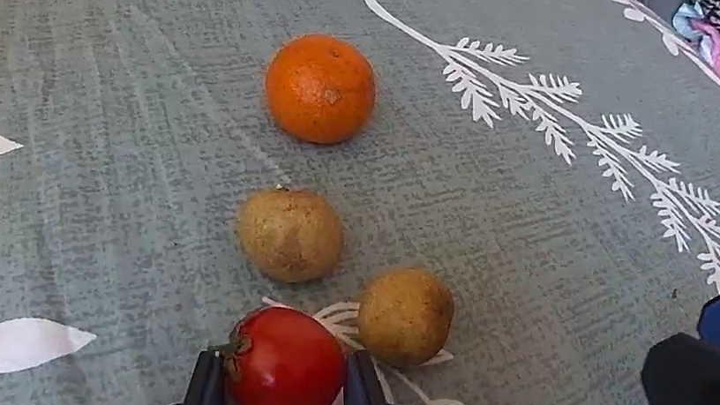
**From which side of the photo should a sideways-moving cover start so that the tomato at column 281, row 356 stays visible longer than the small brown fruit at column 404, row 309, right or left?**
Right

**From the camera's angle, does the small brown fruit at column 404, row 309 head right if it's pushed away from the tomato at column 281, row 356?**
Yes

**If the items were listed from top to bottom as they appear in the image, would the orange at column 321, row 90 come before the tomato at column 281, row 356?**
Yes

